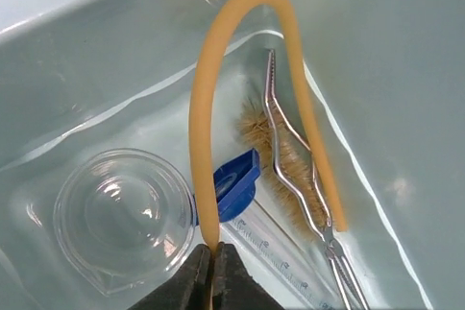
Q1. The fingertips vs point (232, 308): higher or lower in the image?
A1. The fingertips are higher in the image.

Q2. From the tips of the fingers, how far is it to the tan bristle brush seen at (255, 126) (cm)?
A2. About 12.1 centimetres straight-line.

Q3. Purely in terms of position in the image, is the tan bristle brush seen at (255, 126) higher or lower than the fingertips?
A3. In the image, the tan bristle brush seen at (255, 126) appears higher than the fingertips.

